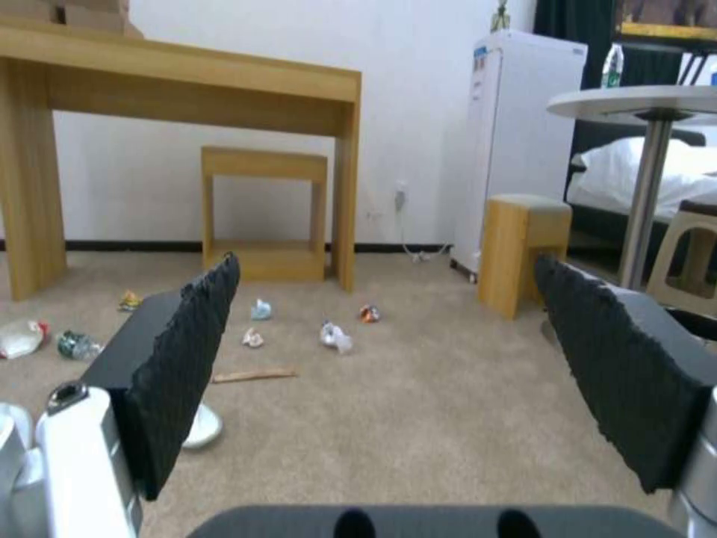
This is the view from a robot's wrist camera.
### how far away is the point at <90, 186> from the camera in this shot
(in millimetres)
1902 millimetres

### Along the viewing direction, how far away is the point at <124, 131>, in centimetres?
190.4 centimetres

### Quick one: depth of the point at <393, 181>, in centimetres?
235.7 centimetres

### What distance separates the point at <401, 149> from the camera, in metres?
2.331 metres

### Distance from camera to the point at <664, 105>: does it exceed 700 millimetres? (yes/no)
yes

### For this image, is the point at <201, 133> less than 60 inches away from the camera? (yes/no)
no

